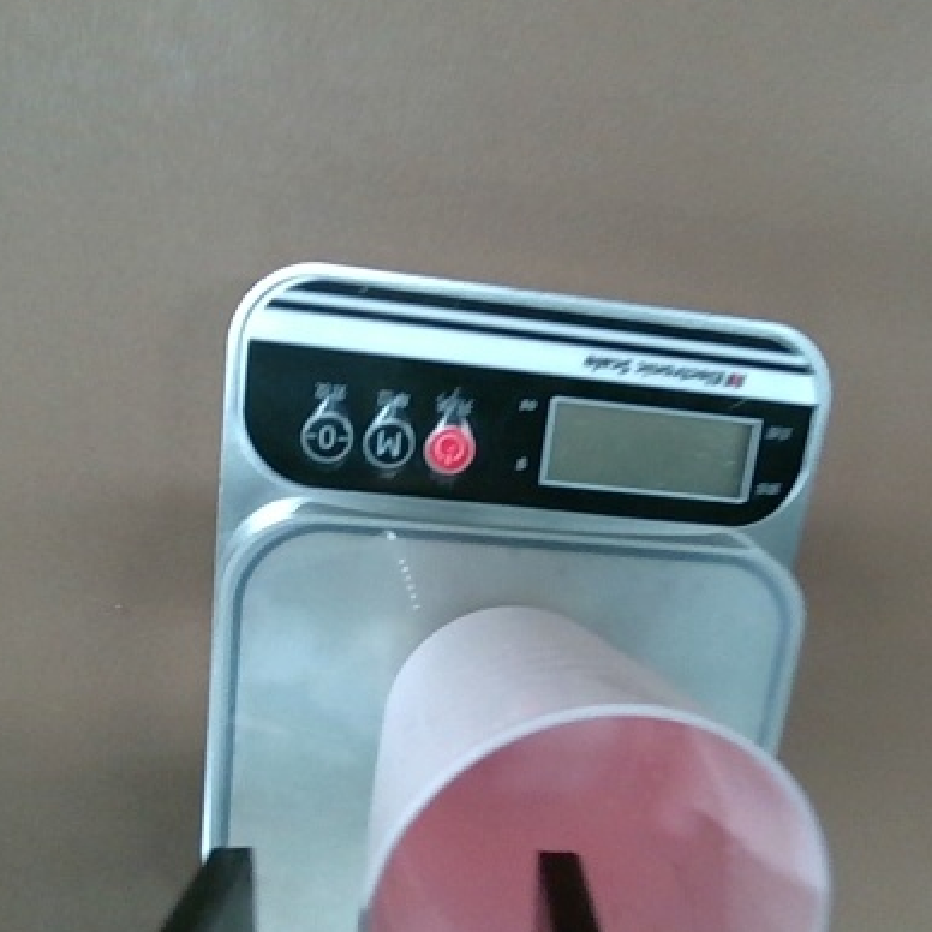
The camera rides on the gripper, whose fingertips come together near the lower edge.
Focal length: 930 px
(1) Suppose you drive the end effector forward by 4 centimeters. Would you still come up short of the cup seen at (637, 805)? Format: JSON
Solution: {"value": true}
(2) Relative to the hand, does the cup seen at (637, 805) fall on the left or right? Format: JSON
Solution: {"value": "right"}
